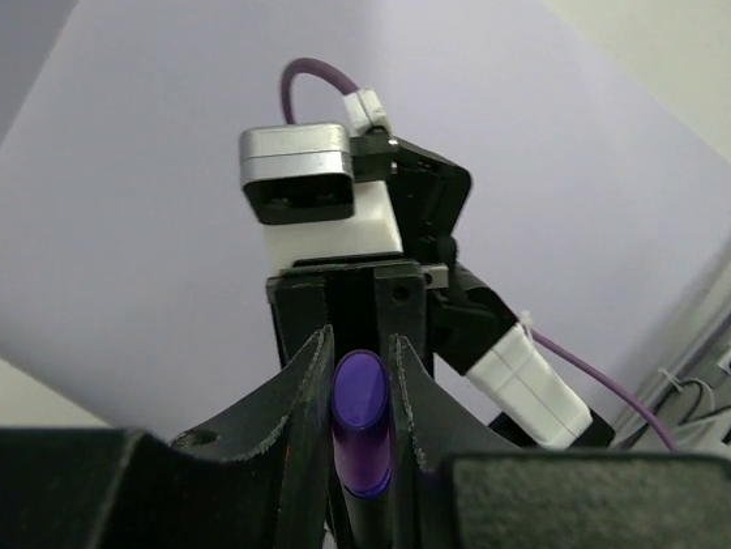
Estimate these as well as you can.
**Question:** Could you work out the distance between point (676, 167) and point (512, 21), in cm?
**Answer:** Estimated: 32.9 cm.

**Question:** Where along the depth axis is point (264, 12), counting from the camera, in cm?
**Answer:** Looks like 72.0 cm.

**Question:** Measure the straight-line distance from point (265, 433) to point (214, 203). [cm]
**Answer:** Close to 72.9 cm.

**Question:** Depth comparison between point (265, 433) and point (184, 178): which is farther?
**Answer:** The more distant is point (184, 178).

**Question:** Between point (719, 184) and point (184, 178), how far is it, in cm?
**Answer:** Approximately 80.4 cm.

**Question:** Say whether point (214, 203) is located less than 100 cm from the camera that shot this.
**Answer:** yes

